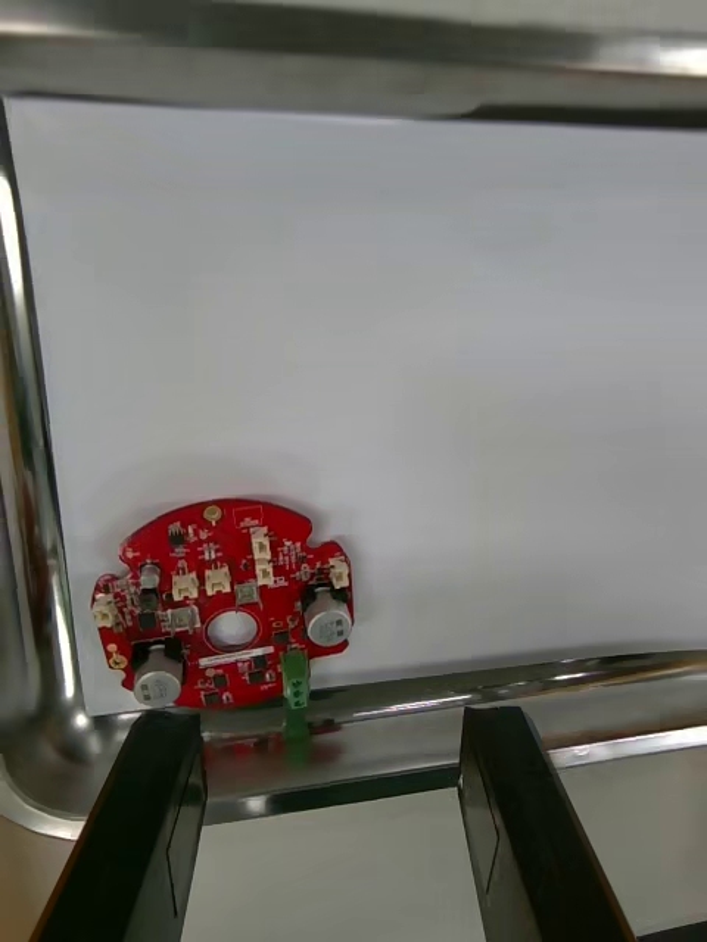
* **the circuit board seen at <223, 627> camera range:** 212 millimeters.
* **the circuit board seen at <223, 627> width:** 91 millimeters.
